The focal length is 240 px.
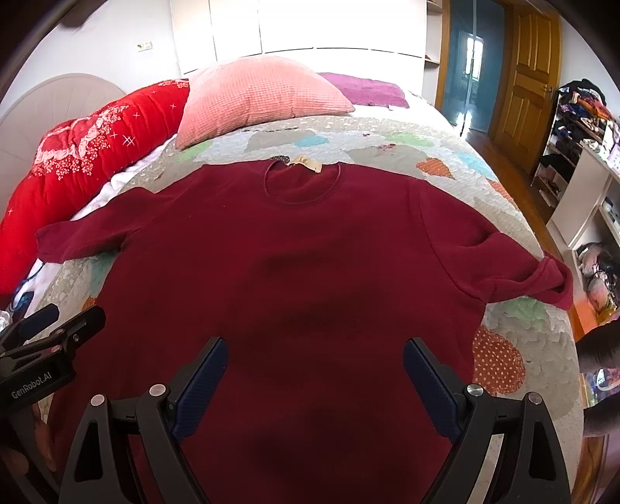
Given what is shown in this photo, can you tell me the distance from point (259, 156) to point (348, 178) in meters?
0.170

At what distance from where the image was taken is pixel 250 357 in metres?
0.152

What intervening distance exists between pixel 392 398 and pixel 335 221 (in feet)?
0.546

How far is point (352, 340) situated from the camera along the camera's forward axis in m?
0.155

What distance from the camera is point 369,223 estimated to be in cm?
22.4

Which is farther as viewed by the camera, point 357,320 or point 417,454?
point 357,320

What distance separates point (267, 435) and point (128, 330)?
14.9 centimetres

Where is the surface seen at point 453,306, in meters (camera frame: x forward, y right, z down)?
(0.157, 0.107, 0.023)

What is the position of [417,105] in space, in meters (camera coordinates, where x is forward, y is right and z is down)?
(0.555, 0.332, -0.533)

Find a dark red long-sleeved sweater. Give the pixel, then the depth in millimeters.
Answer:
(310, 247), 209 millimeters

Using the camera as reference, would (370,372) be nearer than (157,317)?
Yes

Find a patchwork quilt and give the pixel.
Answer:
(515, 217)

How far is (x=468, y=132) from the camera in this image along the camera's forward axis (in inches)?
79.15

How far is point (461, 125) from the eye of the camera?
6.678 feet

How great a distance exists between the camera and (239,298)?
7.07 inches

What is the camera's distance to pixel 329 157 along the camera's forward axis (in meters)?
0.327

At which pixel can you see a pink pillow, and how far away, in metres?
(264, 96), 0.404 metres

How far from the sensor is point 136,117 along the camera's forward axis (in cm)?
38.9

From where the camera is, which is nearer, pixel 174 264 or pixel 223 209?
pixel 174 264

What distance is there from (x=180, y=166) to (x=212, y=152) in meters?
0.067
